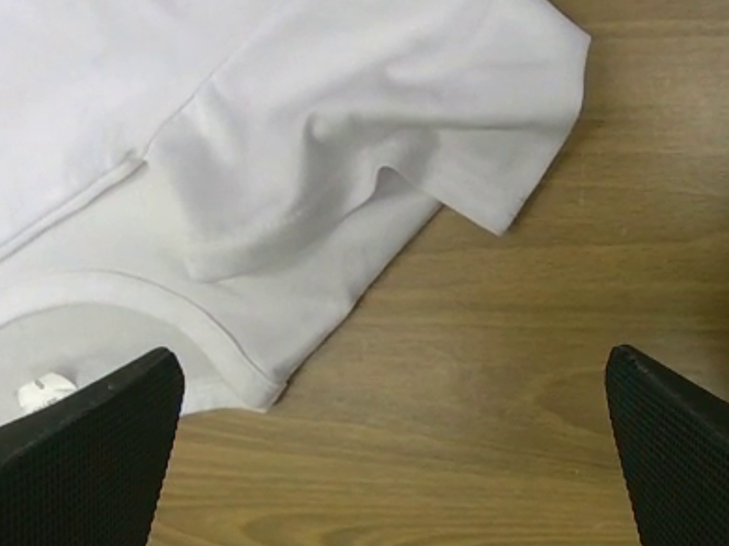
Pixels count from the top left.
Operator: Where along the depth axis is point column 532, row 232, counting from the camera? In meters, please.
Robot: approximately 0.249 meters
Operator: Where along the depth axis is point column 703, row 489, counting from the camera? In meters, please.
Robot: approximately 0.095 meters
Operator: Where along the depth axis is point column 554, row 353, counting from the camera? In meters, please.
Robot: approximately 0.253 meters
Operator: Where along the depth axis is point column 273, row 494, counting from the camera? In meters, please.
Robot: approximately 0.301 meters
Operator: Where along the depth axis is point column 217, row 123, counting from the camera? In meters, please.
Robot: approximately 0.274 meters
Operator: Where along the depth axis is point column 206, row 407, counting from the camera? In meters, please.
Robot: approximately 0.302 meters
